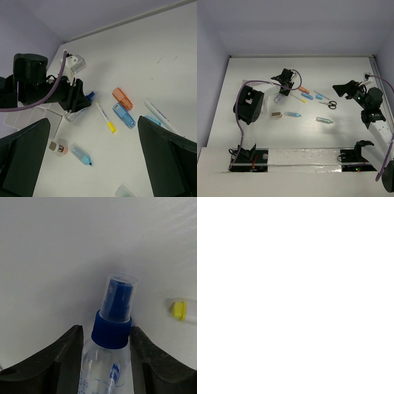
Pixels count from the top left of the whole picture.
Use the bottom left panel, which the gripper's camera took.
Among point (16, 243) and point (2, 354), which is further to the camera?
point (2, 354)

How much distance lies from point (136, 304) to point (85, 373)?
2.19 inches

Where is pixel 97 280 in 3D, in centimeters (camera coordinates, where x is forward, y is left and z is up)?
(14.2, 0.0, 1.0)

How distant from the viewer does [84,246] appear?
0.138m

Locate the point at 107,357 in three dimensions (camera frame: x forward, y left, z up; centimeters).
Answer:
(13.5, -0.6, -3.8)

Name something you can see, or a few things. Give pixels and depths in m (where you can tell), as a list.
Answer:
- bench (17, 235): 0.147 m
- clear blue-capped bottle (102, 382)

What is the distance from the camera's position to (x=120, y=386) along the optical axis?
0.145m

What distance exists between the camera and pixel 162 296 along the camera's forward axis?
134 mm

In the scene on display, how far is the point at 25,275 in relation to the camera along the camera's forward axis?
155 millimetres

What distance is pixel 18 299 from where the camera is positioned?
162 mm

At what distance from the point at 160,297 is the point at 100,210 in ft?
0.204

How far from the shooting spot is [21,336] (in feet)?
0.565

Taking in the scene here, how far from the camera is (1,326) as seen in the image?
17.4 centimetres

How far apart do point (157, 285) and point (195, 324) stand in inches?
1.38

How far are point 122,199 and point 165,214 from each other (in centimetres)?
2.5

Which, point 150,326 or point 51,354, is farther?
point 150,326

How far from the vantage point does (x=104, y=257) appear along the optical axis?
0.136 metres
